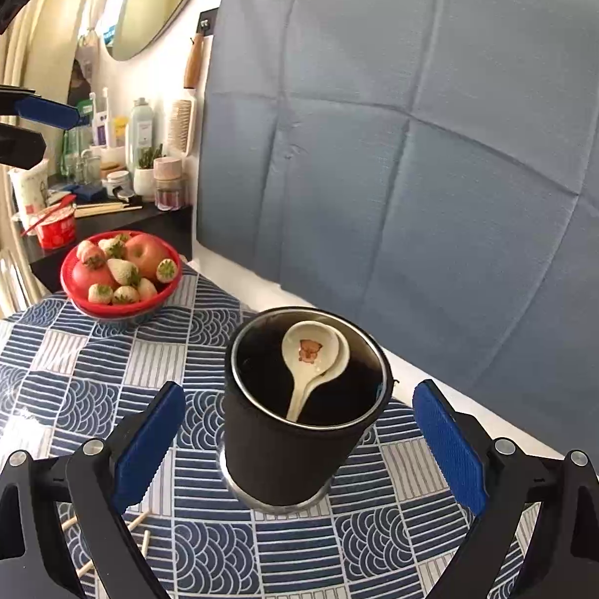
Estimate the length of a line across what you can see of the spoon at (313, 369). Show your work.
Physical span ≈ 4.2 cm
Endpoints: (290, 371), (345, 368)
Apparent span = sqrt((345 - 290)^2 + (371 - 368)^2) = 55 px
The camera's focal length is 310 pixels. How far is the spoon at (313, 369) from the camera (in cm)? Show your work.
Depth = focal length * physical span / apparent span = 310 * 4.2 / 55 = 23.7 cm
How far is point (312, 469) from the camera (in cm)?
17.8
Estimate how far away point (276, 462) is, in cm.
17.3
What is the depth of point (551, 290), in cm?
24.9
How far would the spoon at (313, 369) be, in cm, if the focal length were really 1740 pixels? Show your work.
Depth = focal length * physical span / apparent span = 1740 * 4.2 / 55 = 132.9 cm
